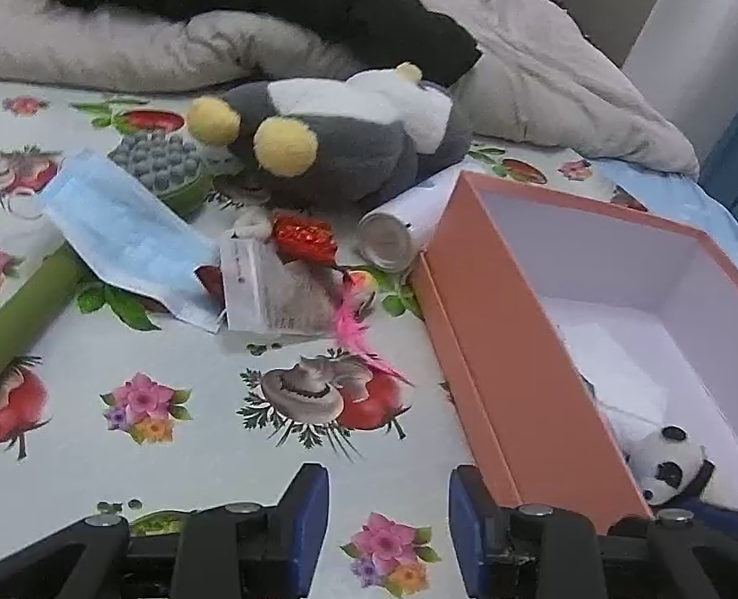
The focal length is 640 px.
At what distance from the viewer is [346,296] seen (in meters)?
0.526

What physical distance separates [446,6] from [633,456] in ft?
3.119

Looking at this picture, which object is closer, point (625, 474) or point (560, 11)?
point (625, 474)

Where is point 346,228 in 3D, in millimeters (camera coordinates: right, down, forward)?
(-22, -70, 625)

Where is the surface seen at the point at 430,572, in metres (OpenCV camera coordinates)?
(0.037, 0.168, 0.367)

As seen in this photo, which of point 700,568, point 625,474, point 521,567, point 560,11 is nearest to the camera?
point 700,568

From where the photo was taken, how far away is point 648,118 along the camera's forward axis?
1207mm

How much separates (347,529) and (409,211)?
0.306 meters

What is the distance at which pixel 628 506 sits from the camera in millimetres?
298

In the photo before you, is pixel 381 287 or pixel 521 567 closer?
pixel 521 567

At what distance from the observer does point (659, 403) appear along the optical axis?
0.536 m

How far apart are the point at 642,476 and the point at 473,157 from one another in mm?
533

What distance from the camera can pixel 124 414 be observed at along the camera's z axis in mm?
389

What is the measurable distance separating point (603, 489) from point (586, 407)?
4.9 centimetres

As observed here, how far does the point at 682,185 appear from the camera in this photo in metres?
1.110

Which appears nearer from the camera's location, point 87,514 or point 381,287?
point 87,514

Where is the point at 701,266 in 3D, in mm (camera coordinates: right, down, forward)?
(357, -39, 620)

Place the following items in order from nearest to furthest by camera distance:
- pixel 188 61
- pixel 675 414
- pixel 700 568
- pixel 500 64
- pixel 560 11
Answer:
pixel 700 568 → pixel 675 414 → pixel 188 61 → pixel 500 64 → pixel 560 11

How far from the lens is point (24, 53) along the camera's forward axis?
25.28 inches

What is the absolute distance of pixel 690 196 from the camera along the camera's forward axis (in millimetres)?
1066

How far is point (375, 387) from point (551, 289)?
0.812 feet

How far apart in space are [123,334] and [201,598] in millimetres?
400

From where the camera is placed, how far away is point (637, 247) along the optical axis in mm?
617
